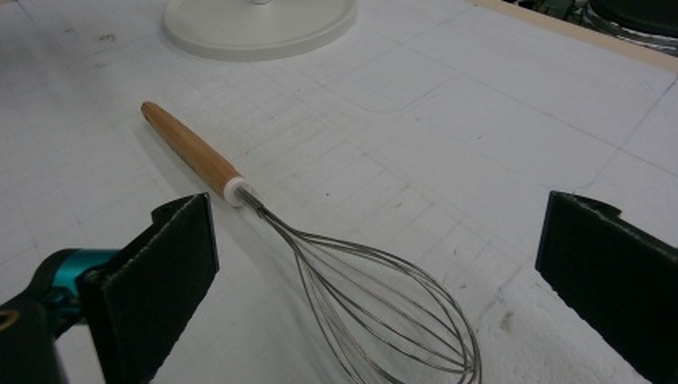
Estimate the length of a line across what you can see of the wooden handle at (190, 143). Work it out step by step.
Real size ≈ 1.7 cm
Edges: (179, 155), (197, 137)
Apparent size = √((197 − 179)² + (155 − 137)²) = 25 px
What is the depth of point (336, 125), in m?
0.258
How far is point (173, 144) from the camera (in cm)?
23.0
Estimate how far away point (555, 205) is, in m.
0.086
